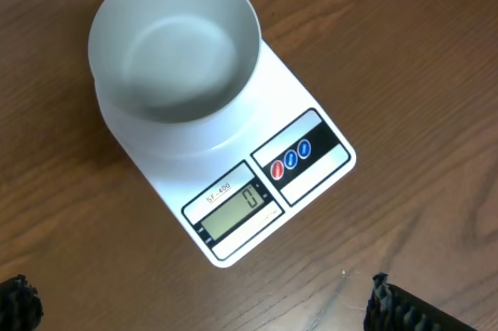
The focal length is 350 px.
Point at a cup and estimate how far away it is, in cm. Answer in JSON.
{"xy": [174, 43], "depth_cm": 28.3}
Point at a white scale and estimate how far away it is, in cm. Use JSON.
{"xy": [237, 178], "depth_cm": 28.6}
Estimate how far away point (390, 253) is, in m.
0.292
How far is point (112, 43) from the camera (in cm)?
26.0
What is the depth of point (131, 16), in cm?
26.6
